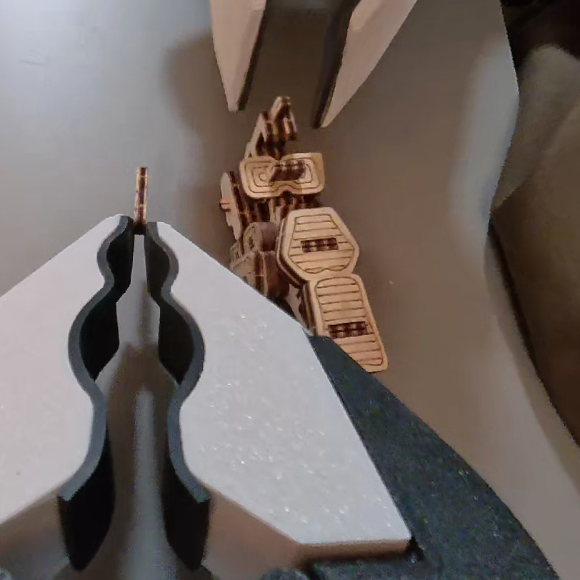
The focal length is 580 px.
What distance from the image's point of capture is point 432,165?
21.7 centimetres

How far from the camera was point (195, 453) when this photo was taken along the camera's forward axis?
0.244ft

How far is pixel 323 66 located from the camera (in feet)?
0.52

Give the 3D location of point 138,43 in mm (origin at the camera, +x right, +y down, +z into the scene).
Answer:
(-55, -87, 193)

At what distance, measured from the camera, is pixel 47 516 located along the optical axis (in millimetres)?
63

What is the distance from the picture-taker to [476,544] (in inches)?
2.85

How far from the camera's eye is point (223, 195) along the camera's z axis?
0.18 m

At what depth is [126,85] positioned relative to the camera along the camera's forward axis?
0.19 m

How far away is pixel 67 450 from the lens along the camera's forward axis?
70 millimetres

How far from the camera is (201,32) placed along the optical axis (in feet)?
0.67
